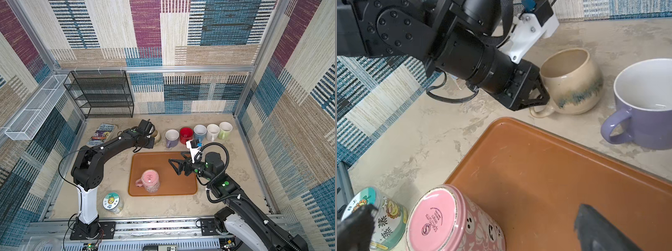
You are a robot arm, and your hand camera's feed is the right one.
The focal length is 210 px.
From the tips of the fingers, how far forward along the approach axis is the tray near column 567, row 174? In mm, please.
174mm from the fingertips.
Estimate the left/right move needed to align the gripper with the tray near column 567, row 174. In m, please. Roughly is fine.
0.14m right or so.
